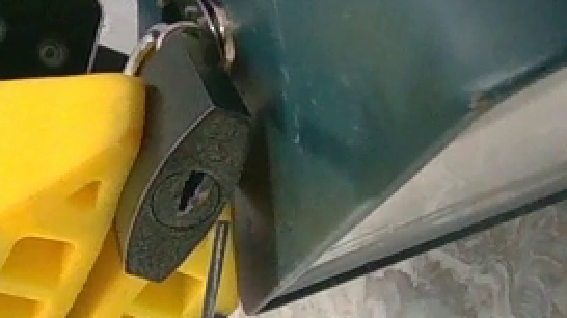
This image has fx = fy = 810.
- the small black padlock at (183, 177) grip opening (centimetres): 1.6
